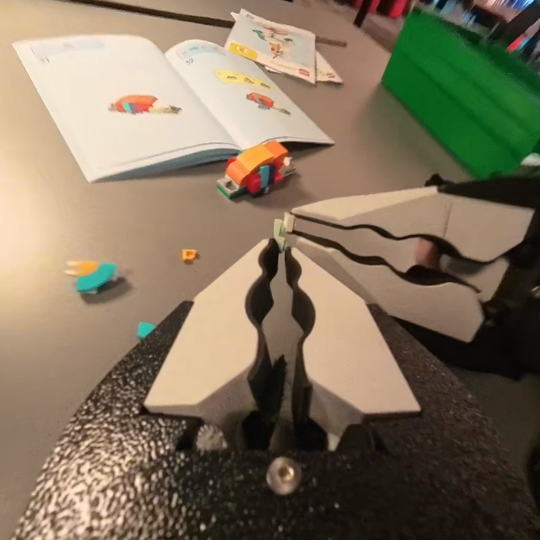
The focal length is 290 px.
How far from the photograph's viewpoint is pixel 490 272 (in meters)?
0.135

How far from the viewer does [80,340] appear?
0.460 feet

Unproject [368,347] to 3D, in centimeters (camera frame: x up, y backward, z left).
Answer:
(-2.2, -7.8, -2.8)

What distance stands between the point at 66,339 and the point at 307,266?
12.0cm

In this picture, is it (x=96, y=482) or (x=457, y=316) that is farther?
(x=457, y=316)

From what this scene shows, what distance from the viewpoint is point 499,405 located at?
0.632 ft

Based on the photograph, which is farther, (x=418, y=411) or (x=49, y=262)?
(x=49, y=262)

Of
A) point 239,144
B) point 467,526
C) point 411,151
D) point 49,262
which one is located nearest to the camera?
point 467,526

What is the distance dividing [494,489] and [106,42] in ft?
1.269

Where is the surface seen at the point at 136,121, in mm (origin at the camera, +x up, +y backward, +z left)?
(117, -232, 104)

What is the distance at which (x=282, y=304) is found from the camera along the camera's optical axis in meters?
0.186

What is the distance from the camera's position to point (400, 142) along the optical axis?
387 millimetres

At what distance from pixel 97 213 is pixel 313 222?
13.6cm

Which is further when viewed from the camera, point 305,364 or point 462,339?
point 462,339

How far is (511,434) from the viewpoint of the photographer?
7.18 inches

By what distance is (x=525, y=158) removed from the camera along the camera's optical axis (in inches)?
13.28

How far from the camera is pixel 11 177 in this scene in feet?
0.594

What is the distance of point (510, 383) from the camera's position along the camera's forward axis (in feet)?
0.678

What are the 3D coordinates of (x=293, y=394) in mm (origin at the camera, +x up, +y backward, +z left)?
(-69, -155, -13)

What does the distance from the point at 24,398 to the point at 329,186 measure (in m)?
0.262

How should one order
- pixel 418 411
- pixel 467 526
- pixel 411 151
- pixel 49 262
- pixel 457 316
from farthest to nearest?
pixel 411 151
pixel 49 262
pixel 457 316
pixel 418 411
pixel 467 526

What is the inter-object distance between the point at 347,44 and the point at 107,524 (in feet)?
2.405

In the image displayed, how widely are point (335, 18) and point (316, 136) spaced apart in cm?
54.7
